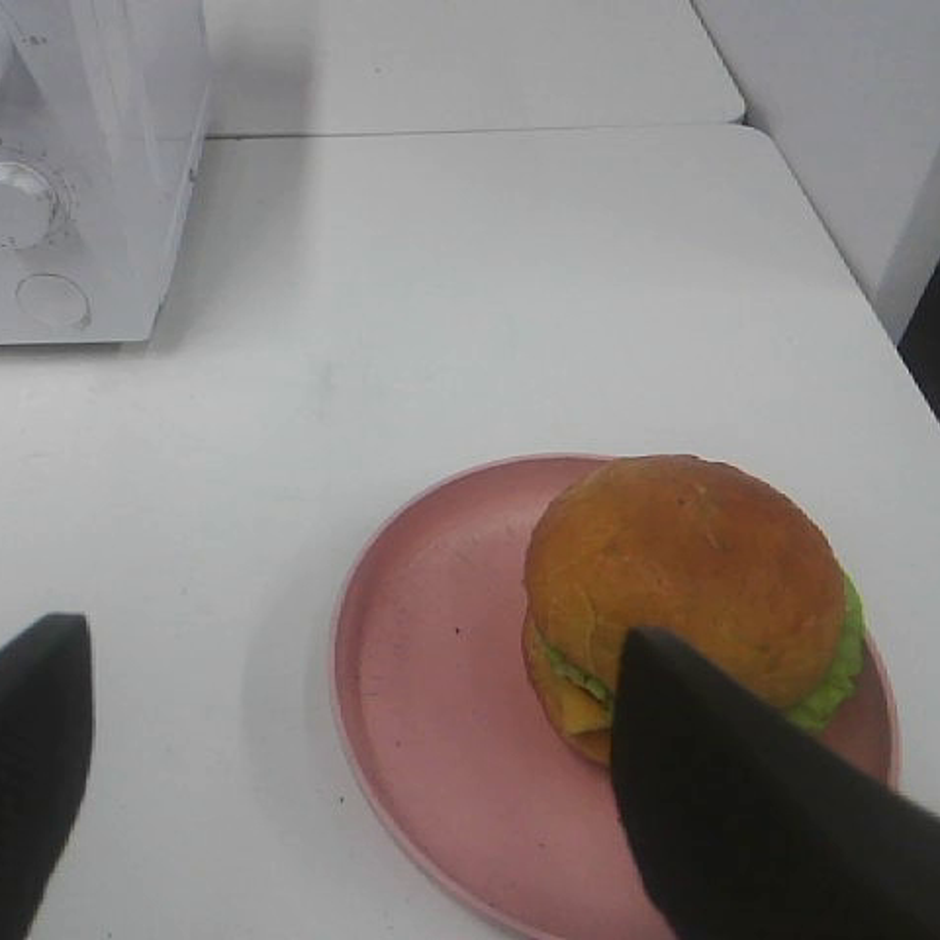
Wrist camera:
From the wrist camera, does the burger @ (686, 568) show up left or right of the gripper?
Right.

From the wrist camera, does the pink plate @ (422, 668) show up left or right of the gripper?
Right.

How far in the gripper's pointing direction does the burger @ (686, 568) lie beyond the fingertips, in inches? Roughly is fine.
Around 6 inches.

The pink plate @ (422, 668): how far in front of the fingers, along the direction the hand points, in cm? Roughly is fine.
Around 23 centimetres.

